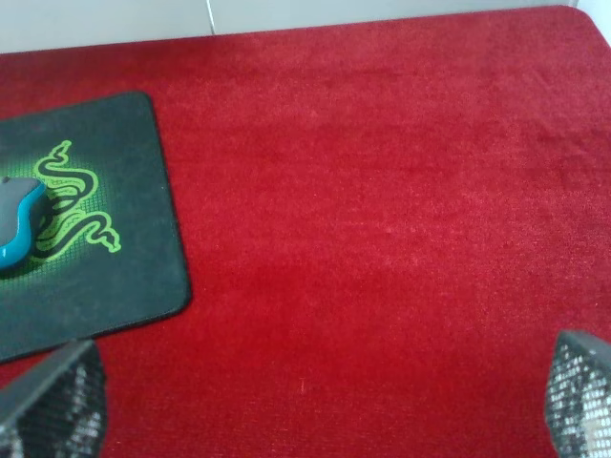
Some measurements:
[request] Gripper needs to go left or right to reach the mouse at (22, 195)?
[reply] Left, no doubt.
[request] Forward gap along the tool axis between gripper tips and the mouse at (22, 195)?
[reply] That'd be 34.8 centimetres.
